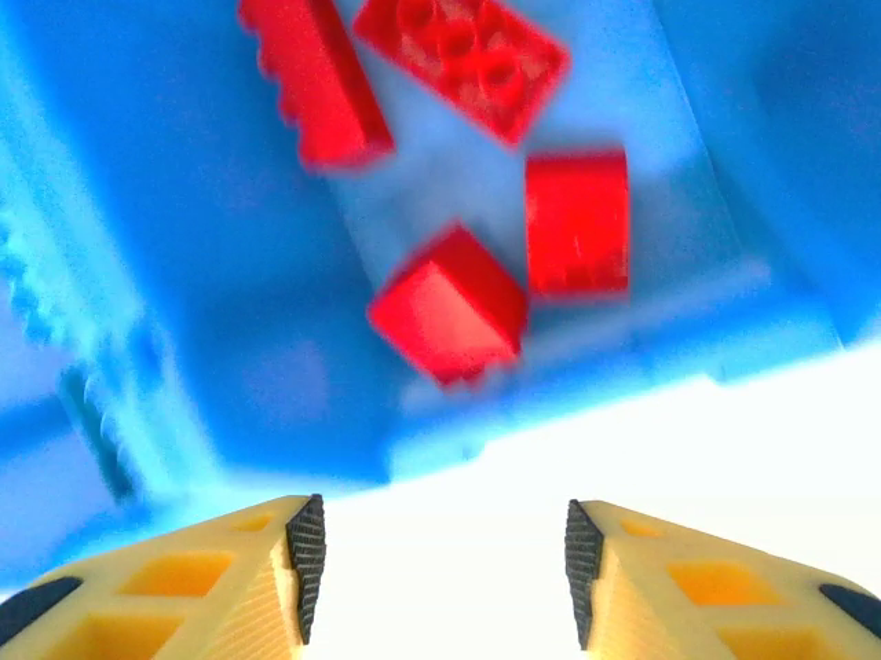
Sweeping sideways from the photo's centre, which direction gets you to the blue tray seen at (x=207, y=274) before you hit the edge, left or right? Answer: left
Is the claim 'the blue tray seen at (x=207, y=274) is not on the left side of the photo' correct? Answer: no
